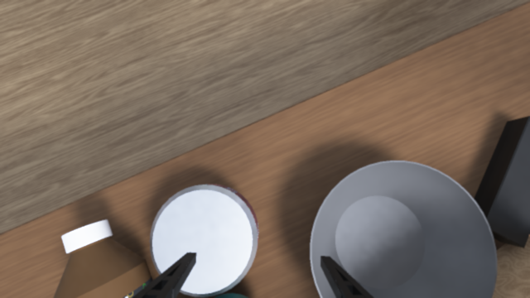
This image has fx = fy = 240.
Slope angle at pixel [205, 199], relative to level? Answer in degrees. 0
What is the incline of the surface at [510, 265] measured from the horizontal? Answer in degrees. 90
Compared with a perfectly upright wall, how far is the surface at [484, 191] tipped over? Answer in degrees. 0
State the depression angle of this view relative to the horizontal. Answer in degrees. 83
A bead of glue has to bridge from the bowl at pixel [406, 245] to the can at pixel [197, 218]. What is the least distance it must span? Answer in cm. 4.1
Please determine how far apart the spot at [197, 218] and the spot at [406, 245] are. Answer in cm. 18.1
